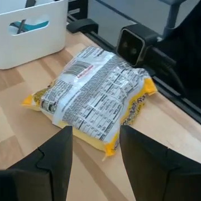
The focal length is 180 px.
Input: what's the side-to-side gap from the fingers to the black frame rail at pixel (x=193, y=106)
In centimetres, please. A rough figure will do. Just the number. Positive means right.
Output: +13
Input: How far ahead of your fingertips is the black frame rail at pixel (x=193, y=106), counting only the way the gripper faces? In centimetres, please. A rough figure will do. Just the number.
Output: 12
